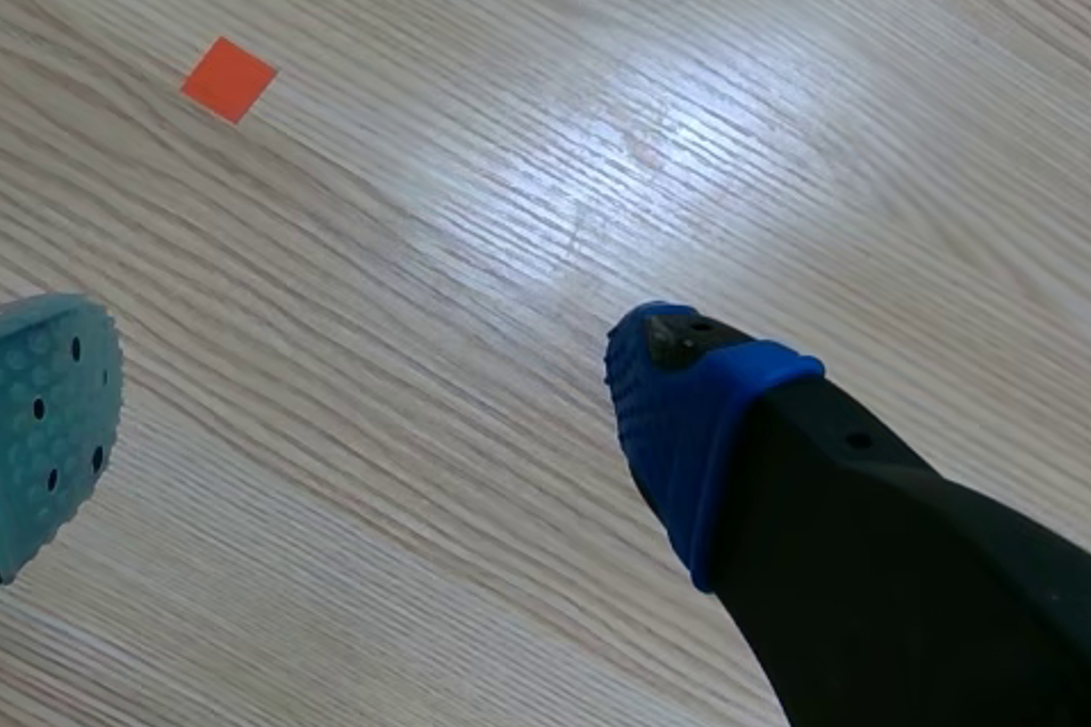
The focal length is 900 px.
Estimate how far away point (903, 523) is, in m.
0.08
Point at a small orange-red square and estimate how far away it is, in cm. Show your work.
Pixel: (228, 80)
Opposite edges: (200, 62), (255, 99)
Apparent span = √((255 - 200)² + (99 - 62)²) = 66 px
True span ≈ 1.9 cm
Distance = focal length · true span / apparent span = 900 · 1.9 / 66 = 25.9 cm
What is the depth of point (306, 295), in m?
0.25
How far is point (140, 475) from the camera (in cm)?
23.2
